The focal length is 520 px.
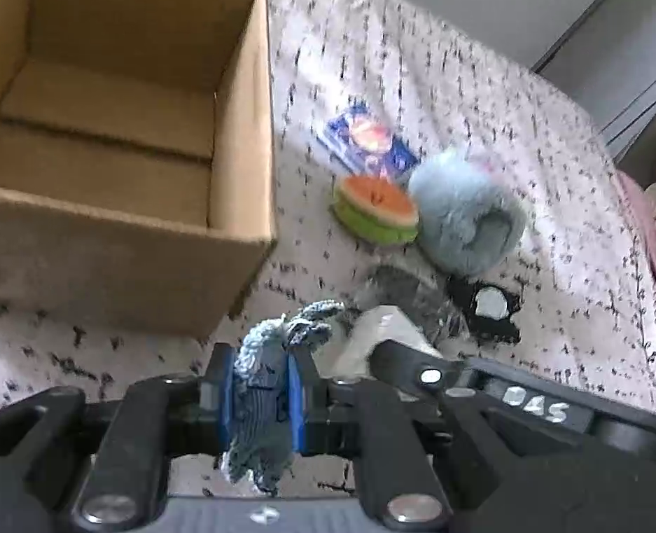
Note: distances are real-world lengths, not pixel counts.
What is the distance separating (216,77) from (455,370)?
0.846ft

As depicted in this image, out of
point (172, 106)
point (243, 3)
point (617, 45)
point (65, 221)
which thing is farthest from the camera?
point (617, 45)

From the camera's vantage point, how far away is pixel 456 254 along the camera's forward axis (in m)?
0.36

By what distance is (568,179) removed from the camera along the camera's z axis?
0.56 m

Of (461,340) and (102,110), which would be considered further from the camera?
(461,340)

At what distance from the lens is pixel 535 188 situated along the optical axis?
20.42 inches

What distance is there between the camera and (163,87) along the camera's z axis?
32.8cm

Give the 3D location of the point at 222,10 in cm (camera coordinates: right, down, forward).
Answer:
(-6.3, -15.8, 29.0)

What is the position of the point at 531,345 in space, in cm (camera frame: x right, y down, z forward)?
(16.6, 6.5, 39.6)

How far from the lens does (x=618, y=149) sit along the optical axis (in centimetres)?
124.1

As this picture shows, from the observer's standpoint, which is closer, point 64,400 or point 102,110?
point 64,400

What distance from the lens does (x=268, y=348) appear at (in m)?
0.13

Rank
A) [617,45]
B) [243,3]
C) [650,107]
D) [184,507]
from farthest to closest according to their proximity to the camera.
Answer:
1. [617,45]
2. [650,107]
3. [243,3]
4. [184,507]

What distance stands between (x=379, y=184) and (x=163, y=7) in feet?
0.60

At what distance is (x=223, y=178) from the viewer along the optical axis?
0.893 ft

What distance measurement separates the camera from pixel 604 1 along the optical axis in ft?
4.48

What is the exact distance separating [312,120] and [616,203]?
415mm

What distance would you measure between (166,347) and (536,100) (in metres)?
0.56

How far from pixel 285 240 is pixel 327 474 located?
14.2cm

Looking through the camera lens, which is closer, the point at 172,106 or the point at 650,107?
the point at 172,106

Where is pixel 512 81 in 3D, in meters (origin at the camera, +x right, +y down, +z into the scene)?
(0.239, -0.227, 0.602)

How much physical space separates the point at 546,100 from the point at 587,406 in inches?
24.33

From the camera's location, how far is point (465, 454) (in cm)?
8.3
